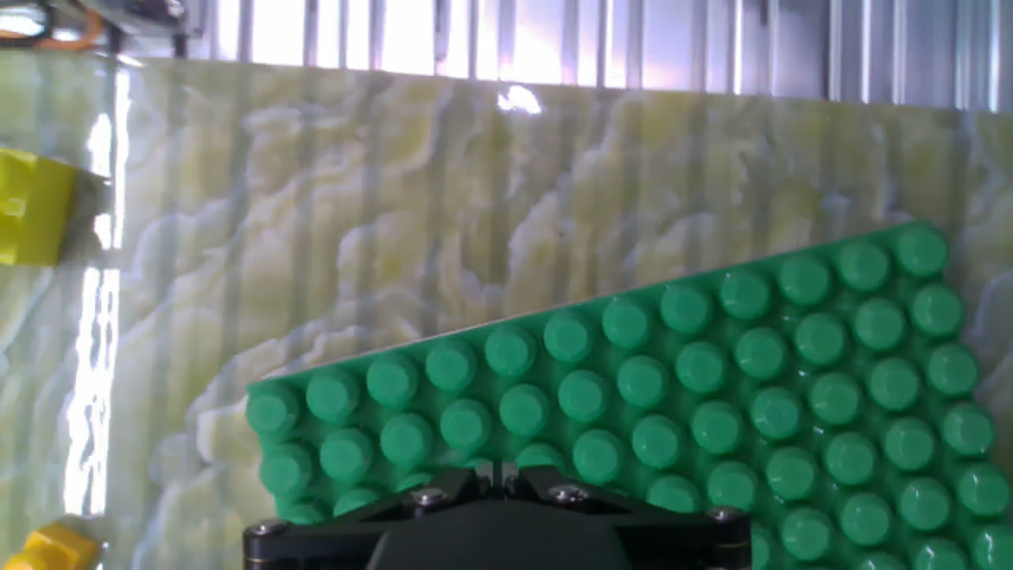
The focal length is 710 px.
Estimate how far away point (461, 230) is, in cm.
42.9
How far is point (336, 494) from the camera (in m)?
0.358
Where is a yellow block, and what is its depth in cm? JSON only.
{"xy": [37, 179], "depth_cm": 39.2}
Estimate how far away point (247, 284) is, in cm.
41.6
